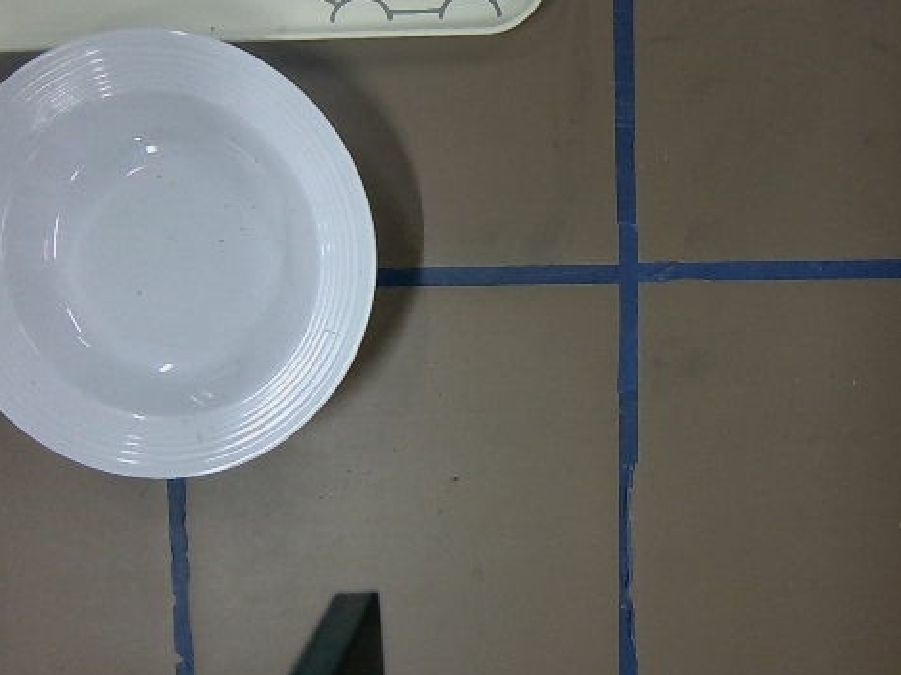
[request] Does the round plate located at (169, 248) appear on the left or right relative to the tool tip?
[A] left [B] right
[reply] [A]
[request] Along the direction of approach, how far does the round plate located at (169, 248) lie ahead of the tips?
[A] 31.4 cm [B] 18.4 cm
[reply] [A]
